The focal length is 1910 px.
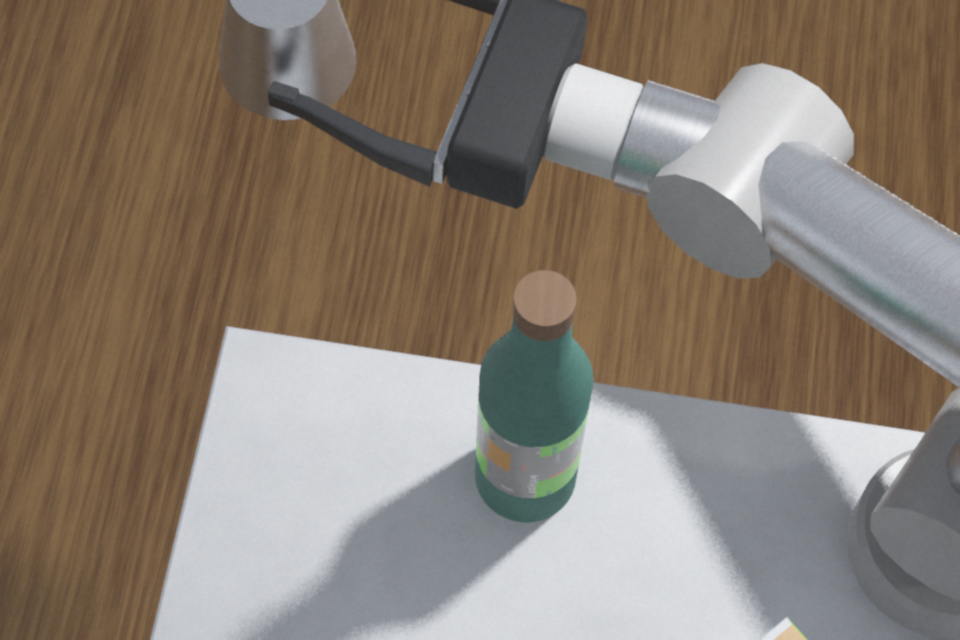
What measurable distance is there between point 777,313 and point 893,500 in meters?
1.18

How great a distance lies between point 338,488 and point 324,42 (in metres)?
0.26

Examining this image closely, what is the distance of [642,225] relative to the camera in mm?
2213

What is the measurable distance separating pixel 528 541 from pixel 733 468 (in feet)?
0.43

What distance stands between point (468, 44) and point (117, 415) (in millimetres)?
624

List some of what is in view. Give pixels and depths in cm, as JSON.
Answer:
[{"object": "cup", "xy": [285, 51], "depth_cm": 107.1}]

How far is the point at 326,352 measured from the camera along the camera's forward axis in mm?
1158

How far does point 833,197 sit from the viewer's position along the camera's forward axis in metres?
0.99

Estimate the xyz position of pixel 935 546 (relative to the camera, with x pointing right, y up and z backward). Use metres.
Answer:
(0.239, -0.119, -1.002)

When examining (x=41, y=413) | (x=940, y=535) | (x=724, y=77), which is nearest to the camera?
(x=940, y=535)

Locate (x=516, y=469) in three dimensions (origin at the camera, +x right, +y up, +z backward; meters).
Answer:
(0.020, -0.081, -1.041)

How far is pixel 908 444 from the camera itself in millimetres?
1139

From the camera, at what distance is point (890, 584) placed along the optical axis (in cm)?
106.4

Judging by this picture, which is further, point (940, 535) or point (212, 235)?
point (212, 235)

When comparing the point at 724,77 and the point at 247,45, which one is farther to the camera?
the point at 724,77

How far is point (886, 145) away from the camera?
89.27 inches

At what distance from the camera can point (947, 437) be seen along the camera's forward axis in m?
1.01

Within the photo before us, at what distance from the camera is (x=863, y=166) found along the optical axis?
2.25m
